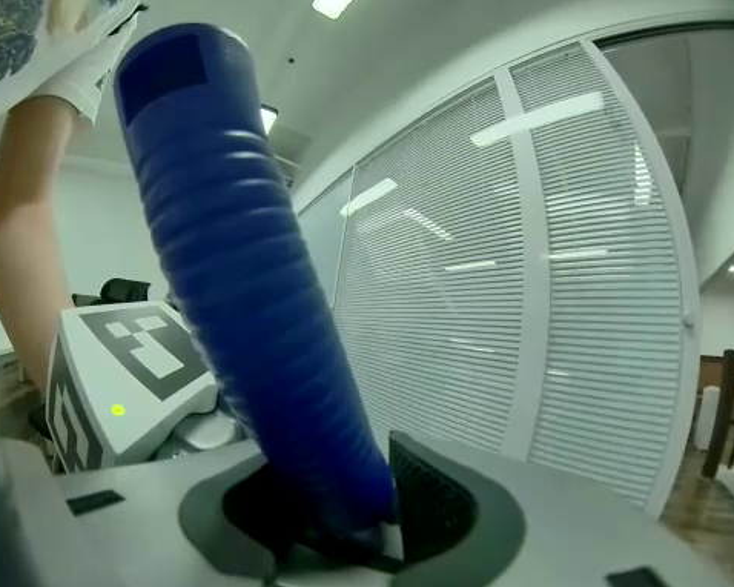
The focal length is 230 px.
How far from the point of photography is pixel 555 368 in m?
0.56

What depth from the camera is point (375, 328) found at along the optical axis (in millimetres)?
1249

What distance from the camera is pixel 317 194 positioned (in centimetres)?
233.1

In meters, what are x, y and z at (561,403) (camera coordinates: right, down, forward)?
(0.572, 0.300, 0.519)

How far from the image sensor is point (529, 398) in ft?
1.95

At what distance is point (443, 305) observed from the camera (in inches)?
37.52

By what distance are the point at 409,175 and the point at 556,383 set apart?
4.070 feet

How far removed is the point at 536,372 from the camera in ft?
1.97

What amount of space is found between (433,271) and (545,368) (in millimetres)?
598

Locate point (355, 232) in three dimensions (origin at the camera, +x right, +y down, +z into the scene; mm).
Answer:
(-78, -429, 1619)

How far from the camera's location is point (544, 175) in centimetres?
69.6

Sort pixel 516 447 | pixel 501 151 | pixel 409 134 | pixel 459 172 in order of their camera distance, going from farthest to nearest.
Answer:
pixel 409 134
pixel 459 172
pixel 501 151
pixel 516 447

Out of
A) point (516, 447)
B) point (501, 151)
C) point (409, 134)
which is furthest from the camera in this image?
point (409, 134)

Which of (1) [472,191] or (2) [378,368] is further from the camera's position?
(2) [378,368]

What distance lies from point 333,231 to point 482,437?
5.581 ft

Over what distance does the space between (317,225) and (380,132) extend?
3.290 feet

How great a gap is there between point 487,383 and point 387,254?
2.758 ft

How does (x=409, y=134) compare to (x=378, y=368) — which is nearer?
(x=378, y=368)

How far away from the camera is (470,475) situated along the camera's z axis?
56 millimetres

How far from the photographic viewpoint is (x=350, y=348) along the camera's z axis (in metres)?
1.38

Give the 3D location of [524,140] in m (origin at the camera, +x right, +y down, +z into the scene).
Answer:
(0.632, -0.626, 0.765)

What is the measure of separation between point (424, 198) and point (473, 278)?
1.756 feet
